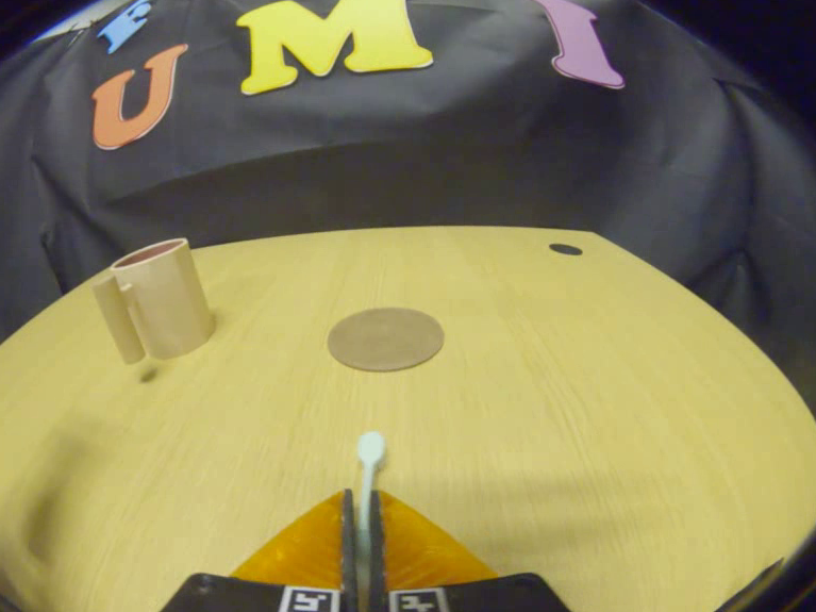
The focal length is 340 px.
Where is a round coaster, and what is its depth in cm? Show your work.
Position in the image: (387, 337)
Opposite edges: (328, 339), (443, 339)
Span in pixels = 443 − 328 = 115 px
True span ≈ 9.1 cm
Depth = focal length × true span / span in pixels = 340 × 9.1 / 115 = 26.9 cm
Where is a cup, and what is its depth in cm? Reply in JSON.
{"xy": [151, 295], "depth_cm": 22.9}
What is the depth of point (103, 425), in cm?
19.7
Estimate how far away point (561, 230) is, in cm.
53.5
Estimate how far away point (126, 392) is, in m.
0.23
